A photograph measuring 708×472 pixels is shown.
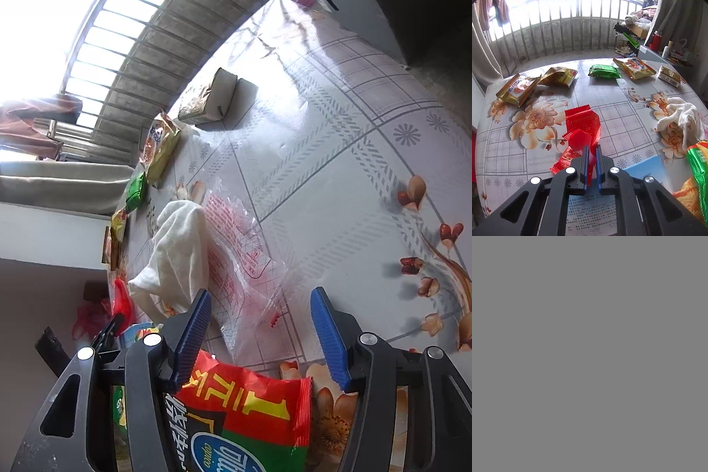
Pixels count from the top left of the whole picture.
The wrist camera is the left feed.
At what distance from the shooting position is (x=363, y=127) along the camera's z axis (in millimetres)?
108

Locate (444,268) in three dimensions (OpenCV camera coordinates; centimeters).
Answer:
(9.0, 1.4, 7.2)

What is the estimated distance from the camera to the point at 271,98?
167 mm

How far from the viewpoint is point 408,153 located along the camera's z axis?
0.291ft

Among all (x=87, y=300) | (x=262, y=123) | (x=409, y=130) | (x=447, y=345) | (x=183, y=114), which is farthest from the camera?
(x=87, y=300)

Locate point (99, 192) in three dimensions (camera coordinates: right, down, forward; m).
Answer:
(-0.751, -0.234, 1.115)

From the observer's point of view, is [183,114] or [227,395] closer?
[227,395]

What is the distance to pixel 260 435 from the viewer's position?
92 millimetres

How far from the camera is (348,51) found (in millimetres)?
120

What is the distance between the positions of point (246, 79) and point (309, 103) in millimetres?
97

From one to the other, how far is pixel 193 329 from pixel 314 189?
0.331ft

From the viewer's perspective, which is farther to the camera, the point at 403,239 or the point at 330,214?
the point at 330,214

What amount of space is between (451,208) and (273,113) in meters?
0.142

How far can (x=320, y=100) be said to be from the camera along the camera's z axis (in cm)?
13.1

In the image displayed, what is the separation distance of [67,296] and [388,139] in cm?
146.9

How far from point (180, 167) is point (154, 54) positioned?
5.628 ft

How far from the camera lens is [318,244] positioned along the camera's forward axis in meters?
0.126

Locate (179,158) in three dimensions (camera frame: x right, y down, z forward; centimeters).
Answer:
(-7.4, -9.8, 28.4)

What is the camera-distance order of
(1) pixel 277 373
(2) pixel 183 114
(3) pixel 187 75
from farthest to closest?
(3) pixel 187 75 > (2) pixel 183 114 > (1) pixel 277 373

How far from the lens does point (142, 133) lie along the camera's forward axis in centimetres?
173.6

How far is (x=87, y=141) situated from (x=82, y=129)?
145mm

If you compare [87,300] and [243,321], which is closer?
[243,321]

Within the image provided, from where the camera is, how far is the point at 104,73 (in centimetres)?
127.5
